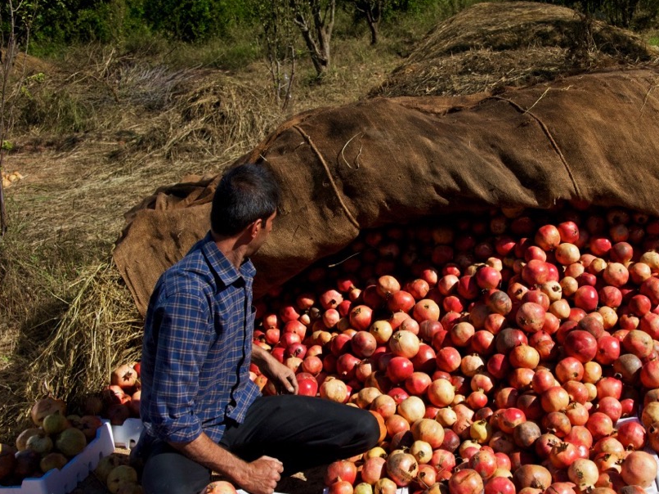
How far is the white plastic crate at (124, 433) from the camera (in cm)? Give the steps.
Opposite edges: (127, 418), (127, 449)
Physical span ≈ 18.1 cm
Span in the image = 449 - 418 = 31 px
Focal length ≈ 670 px
Distance from the camera = focal length * physical span / span in the image = 670 * 18.1 / 31 = 391.2 cm
